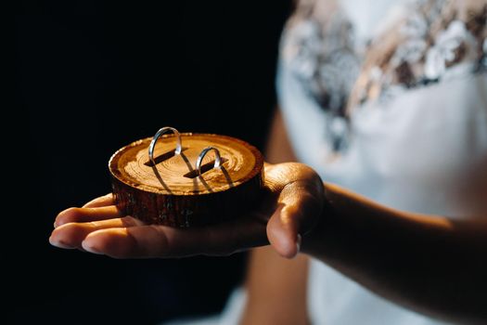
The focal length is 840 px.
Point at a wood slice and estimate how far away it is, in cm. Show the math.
Position in the image: (185, 183)
Edge pixels: (112, 183), (262, 177)
Size in pixels = sqrt((262 - 112)^2 + (183 - 177)^2) = 150 px
Real size ≈ 9.3 cm
Distance from the camera = focal length * real size / size in pixels = 840 * 9.3 / 150 = 52.1 cm
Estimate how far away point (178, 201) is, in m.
0.501
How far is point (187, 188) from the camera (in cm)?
51.3
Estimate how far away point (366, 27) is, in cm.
69.4
